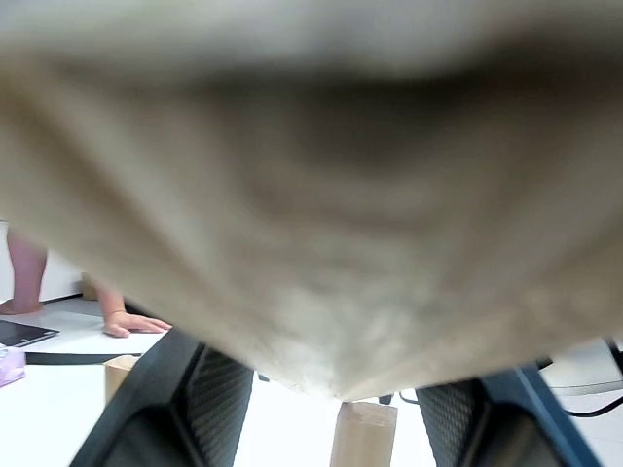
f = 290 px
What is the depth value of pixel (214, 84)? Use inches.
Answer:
2.0
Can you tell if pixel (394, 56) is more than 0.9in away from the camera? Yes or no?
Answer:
Yes.
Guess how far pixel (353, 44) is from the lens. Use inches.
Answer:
2.0
